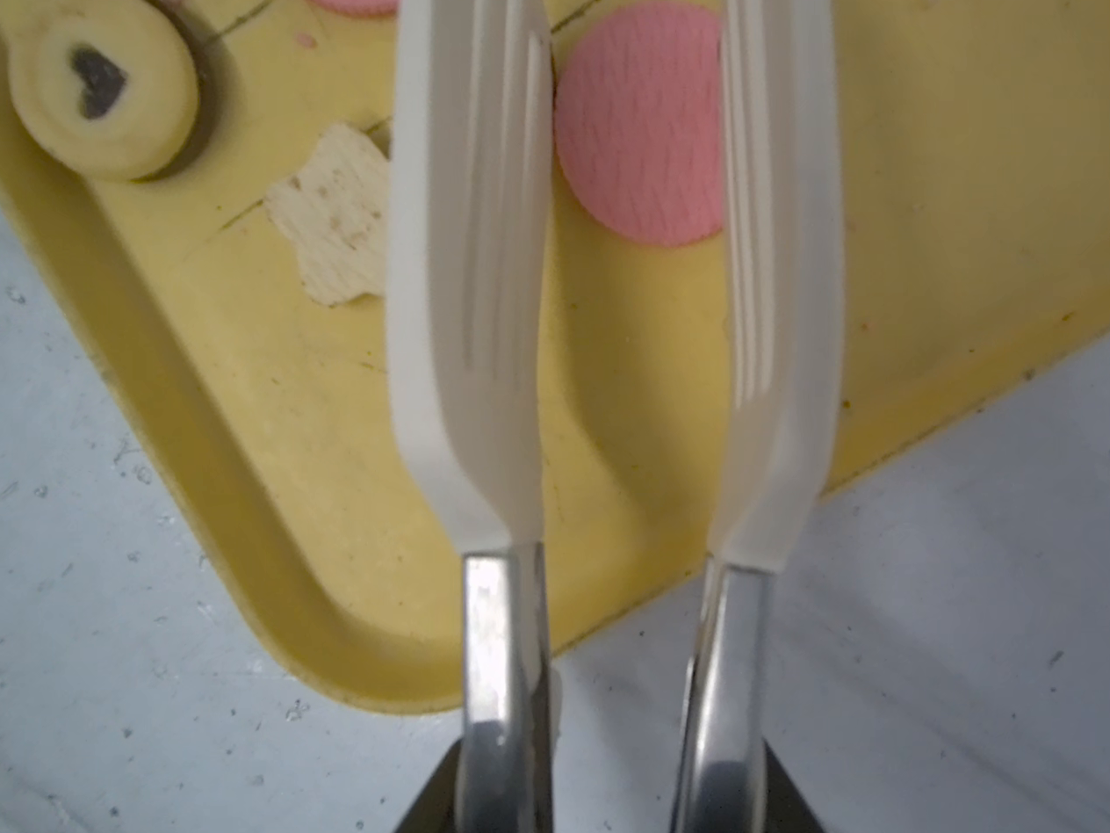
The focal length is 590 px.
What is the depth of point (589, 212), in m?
0.12
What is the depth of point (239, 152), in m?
0.11
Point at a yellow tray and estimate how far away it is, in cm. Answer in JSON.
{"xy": [1055, 58], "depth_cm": 12.2}
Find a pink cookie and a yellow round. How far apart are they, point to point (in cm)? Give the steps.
Pink cookie: at (640, 80), depth ~ 11.2 cm
Yellow round: at (101, 58), depth ~ 10.4 cm
Offset across the image ~ 9.6 cm
Depth offset = 11.2 - 10.4 = 0.8 cm
Straight-line distance = sqrt(offset across the image**2 + depth offset**2) = sqrt(9.6**2 + 0.8**2) = 9.6 cm
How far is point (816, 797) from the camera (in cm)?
13.7
